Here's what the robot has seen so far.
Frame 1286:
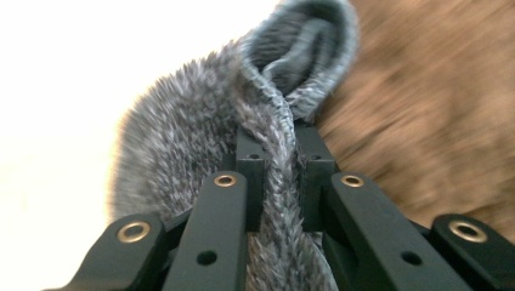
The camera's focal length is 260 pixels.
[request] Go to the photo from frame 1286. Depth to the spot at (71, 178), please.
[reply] 187 mm
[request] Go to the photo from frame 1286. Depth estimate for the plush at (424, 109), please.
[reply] 107 mm
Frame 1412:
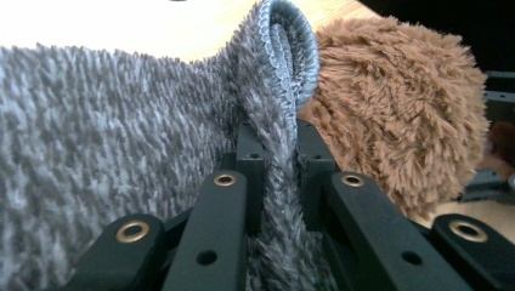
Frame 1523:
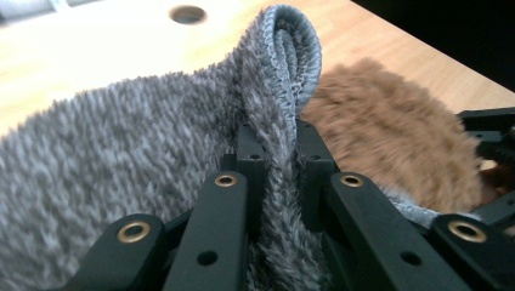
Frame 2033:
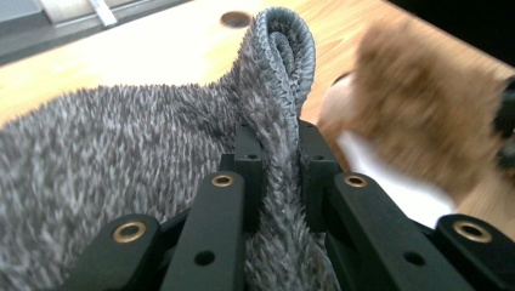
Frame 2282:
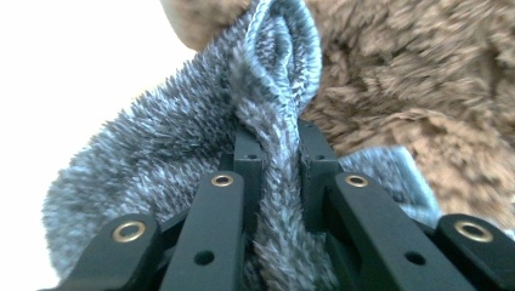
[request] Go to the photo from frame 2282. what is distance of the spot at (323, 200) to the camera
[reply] 84 mm
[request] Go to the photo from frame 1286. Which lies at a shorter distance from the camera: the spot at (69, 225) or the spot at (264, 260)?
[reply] the spot at (264, 260)
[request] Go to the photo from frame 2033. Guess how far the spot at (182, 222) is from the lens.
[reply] 74 mm
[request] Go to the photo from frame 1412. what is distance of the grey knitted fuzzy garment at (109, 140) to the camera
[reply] 137 mm
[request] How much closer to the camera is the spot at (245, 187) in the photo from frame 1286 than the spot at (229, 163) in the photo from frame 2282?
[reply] 20 mm
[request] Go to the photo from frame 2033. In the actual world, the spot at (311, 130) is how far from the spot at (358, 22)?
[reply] 402 mm
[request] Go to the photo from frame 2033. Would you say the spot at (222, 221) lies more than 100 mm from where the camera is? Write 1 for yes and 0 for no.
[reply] 0
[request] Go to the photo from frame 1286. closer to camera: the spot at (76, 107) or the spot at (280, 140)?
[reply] the spot at (280, 140)
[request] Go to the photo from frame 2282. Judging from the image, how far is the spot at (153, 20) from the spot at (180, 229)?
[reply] 193 mm
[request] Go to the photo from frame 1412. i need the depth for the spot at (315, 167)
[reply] 84 mm
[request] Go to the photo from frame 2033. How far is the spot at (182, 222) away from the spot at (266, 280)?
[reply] 32 mm
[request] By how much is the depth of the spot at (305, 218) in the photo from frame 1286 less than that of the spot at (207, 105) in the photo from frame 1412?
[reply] 75 mm
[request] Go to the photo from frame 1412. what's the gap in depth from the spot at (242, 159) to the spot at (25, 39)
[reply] 158 mm
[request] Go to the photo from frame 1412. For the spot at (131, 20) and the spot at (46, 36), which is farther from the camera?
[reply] the spot at (131, 20)
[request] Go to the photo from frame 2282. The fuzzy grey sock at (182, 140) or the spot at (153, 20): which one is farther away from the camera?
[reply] the spot at (153, 20)
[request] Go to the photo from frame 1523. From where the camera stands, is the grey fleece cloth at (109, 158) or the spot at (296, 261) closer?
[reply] the spot at (296, 261)
